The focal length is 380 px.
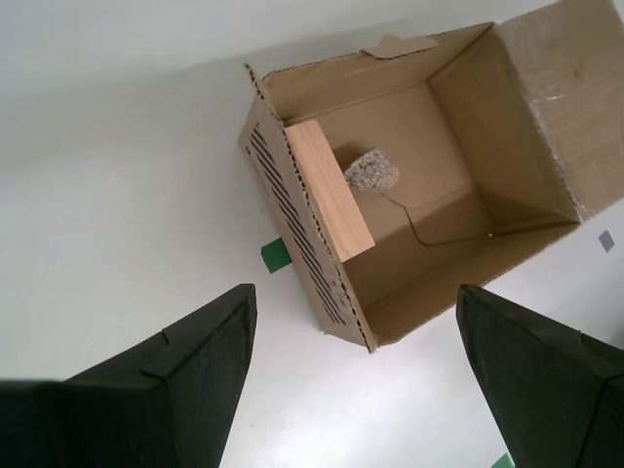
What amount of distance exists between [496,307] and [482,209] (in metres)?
0.38

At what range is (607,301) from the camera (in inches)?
19.94

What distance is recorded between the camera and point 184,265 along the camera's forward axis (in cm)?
32.8

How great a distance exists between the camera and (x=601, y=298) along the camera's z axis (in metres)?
0.50

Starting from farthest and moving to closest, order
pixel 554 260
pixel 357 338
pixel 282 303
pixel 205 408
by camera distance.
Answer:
pixel 554 260 > pixel 282 303 > pixel 357 338 > pixel 205 408

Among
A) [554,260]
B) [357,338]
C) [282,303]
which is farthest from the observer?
[554,260]

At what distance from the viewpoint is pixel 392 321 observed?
0.31 m

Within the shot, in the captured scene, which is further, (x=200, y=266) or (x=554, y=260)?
(x=554, y=260)

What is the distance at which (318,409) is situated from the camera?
35.7 centimetres

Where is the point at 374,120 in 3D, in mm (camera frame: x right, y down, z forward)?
(59, -126, 405)

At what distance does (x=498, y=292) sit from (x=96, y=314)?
408 mm

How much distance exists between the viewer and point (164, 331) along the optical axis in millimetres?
75

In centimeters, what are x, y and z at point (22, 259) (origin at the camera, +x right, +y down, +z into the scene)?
(-22.0, 1.5, 28.3)

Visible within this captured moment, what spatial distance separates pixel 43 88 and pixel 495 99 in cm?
39.5

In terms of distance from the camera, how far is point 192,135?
341mm

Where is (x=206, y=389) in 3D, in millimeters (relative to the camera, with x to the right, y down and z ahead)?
(-21, 28, 72)

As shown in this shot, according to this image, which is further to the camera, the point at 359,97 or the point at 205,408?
the point at 359,97

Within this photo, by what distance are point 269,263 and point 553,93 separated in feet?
0.96

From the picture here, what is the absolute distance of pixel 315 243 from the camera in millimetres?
279

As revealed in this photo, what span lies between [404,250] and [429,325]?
0.09 metres

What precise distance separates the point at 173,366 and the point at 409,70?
0.38 meters

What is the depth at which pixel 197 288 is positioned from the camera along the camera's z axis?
13.00 inches

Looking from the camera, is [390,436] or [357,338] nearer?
[357,338]
